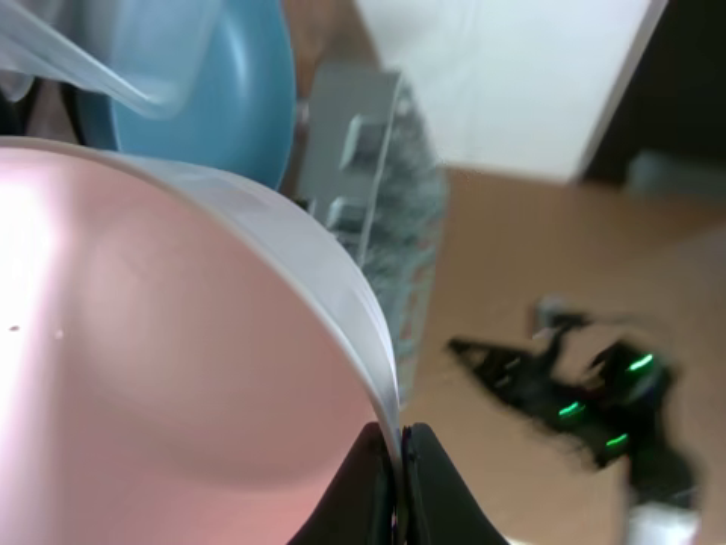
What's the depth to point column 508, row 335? About 108.8 cm
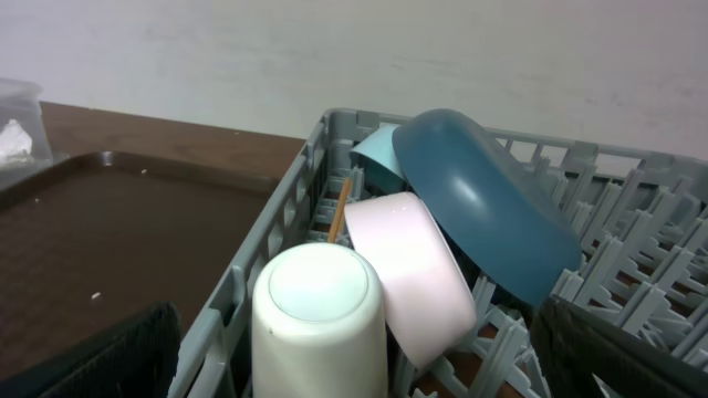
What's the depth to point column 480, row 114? About 56.9 cm
